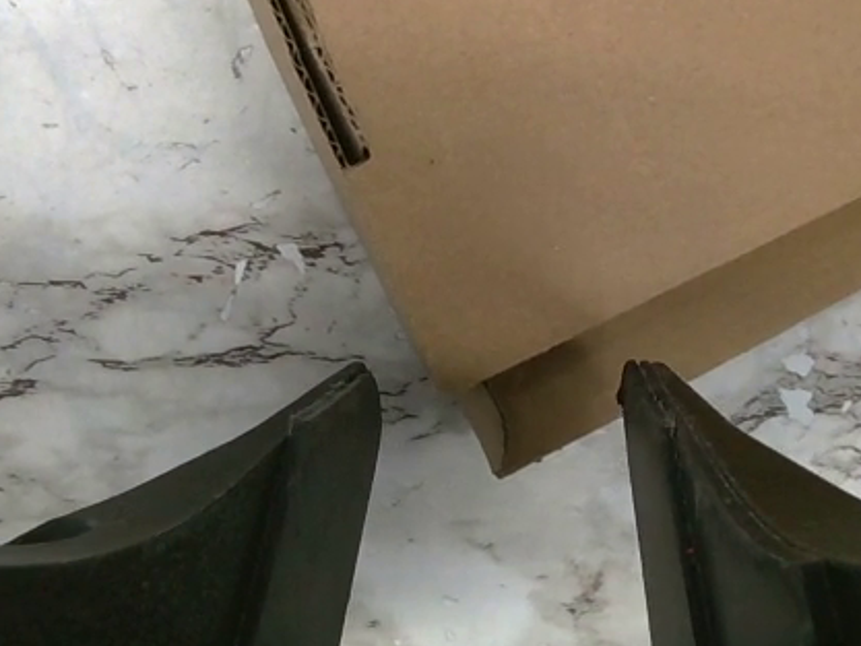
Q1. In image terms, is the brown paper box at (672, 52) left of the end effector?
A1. No.

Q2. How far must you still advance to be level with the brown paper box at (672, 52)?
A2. 2.9 cm.

